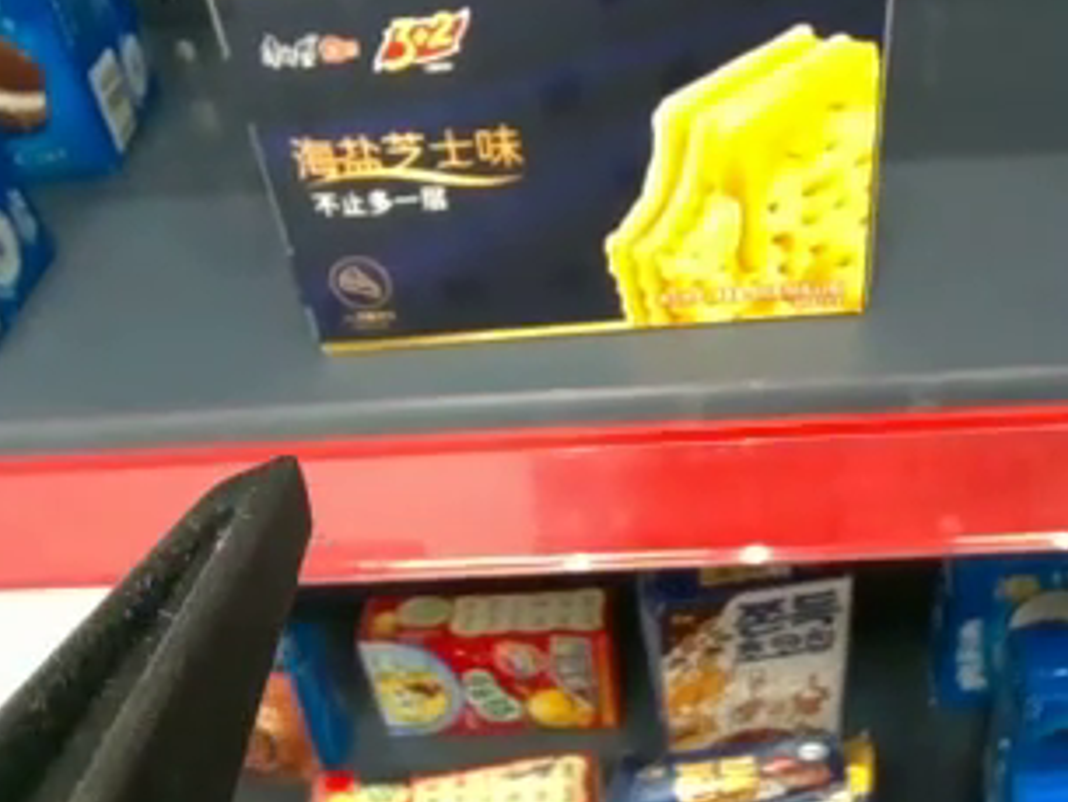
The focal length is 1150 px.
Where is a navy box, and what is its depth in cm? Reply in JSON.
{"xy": [558, 99], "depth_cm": 27.8}
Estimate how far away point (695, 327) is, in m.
0.327
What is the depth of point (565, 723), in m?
0.683
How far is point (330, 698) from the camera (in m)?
0.659
